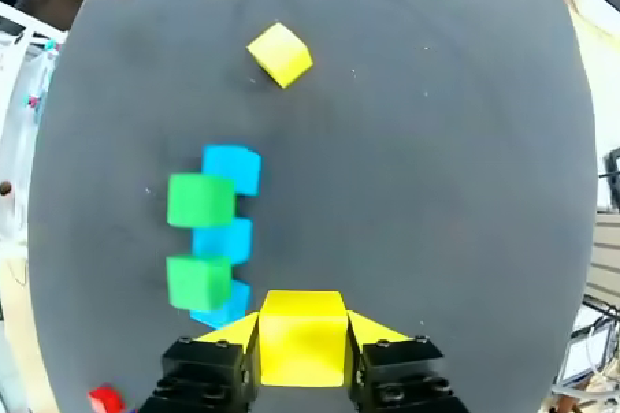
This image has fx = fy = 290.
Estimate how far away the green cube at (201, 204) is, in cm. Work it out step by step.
Physical size ≈ 2.9 cm
Endpoints: (201, 174), (201, 226)
Apparent size = 226 − 174 = 52 px
Depth = focal length × physical size ÷ apparent size = 290 × 2.9 ÷ 52 = 16.2 cm
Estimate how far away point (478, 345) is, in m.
0.170
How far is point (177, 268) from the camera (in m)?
0.155
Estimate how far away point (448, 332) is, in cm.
17.6
